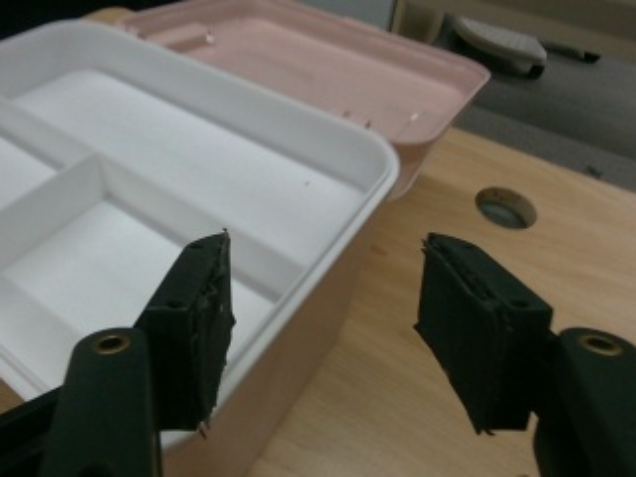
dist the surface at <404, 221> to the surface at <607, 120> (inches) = 63.5
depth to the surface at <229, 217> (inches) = 7.3
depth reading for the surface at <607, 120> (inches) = 62.2
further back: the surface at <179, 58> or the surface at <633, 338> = surface at <633, 338>
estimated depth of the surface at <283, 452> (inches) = 8.7
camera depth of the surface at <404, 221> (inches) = 13.4
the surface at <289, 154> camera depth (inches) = 8.4
